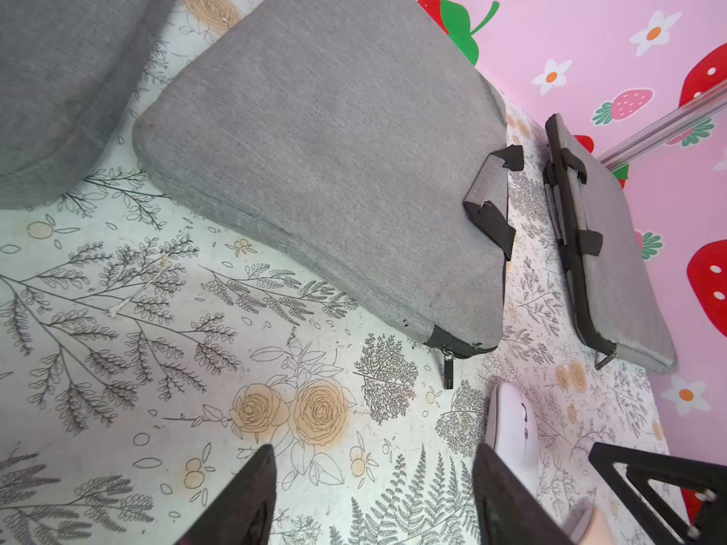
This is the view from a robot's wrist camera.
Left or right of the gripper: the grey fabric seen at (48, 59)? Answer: Left.
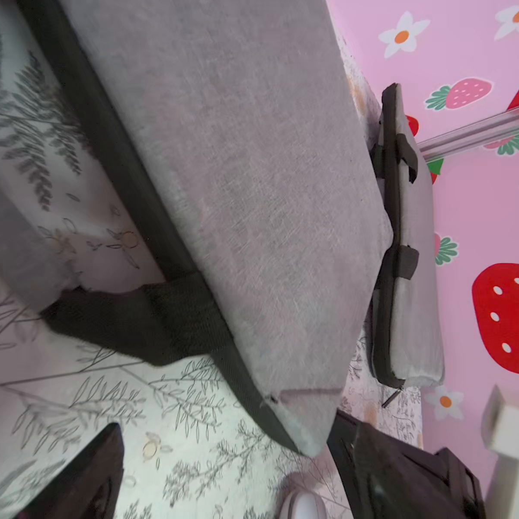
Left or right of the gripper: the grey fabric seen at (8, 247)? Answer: Left.
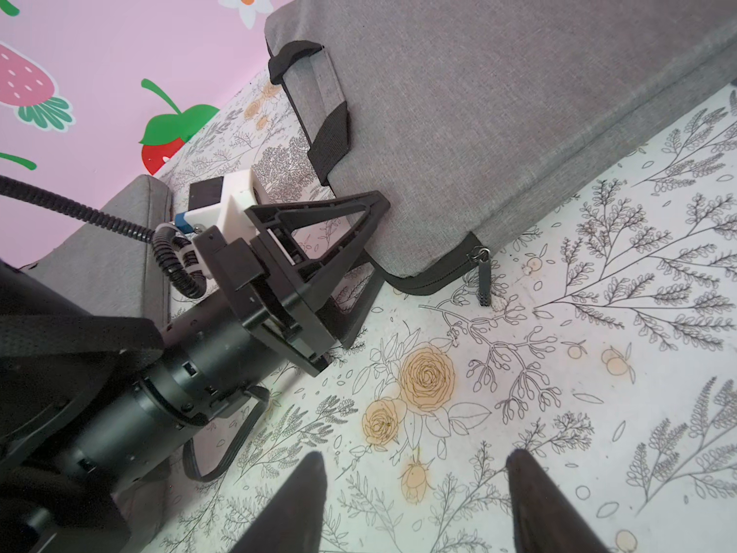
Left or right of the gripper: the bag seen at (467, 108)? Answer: Right.
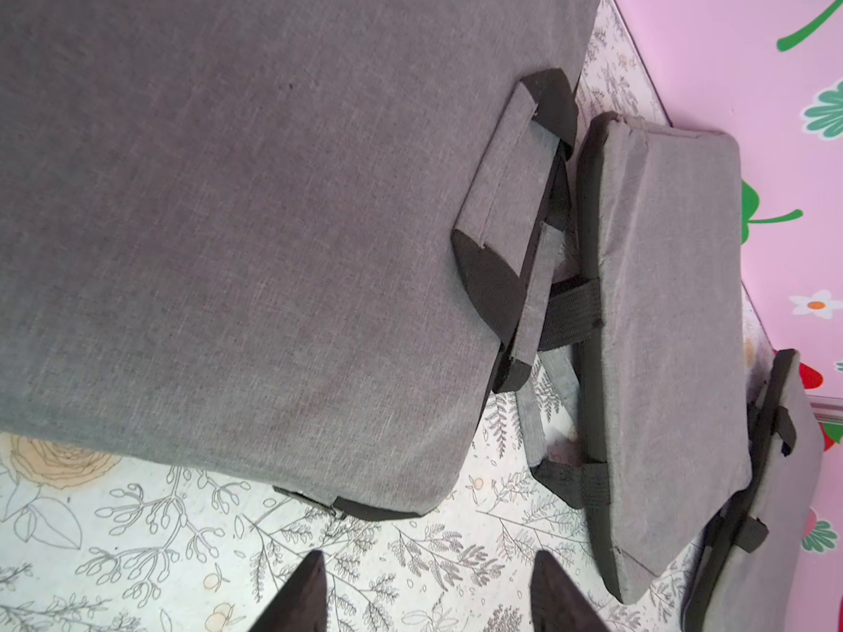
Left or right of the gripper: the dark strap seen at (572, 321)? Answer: Right.
